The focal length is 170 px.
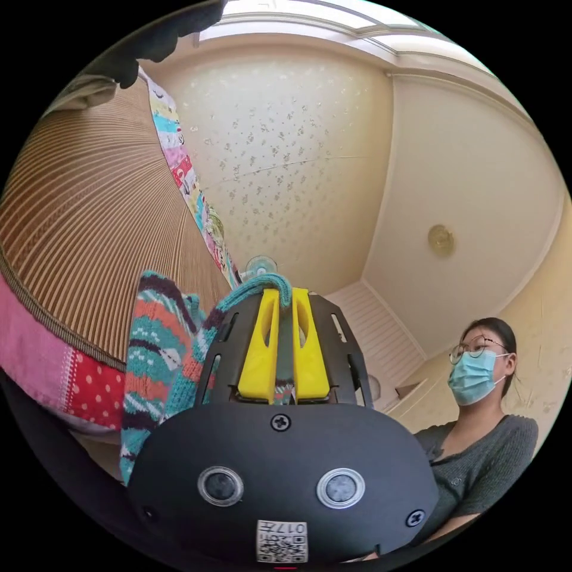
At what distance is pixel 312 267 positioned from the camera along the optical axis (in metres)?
3.01

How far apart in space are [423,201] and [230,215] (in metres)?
2.62

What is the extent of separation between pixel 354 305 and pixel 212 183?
3.54 meters

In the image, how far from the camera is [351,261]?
131.57 inches

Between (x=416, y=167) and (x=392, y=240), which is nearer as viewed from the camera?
(x=416, y=167)

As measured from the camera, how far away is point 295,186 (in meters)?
1.83

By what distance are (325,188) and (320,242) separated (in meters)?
0.88

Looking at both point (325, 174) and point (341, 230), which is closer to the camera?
point (325, 174)

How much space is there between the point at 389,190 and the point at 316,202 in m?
1.35

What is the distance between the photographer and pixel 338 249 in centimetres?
293.3

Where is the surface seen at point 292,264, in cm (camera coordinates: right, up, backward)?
(5.4, 45.8, -275.6)

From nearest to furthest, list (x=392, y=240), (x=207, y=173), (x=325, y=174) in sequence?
1. (x=207, y=173)
2. (x=325, y=174)
3. (x=392, y=240)

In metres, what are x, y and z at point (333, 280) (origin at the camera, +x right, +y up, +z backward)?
(0.960, 0.267, -3.569)

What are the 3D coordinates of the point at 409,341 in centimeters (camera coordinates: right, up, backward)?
(265.1, -108.0, -308.3)

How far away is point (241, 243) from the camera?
2101 mm

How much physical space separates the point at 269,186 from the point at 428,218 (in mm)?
2236

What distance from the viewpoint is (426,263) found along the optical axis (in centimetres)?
215.4

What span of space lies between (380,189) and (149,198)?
3.06m

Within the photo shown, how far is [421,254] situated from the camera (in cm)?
218.3

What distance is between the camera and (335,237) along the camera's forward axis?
8.830 feet

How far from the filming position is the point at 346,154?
168.0 centimetres

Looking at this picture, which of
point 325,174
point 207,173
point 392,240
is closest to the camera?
point 207,173
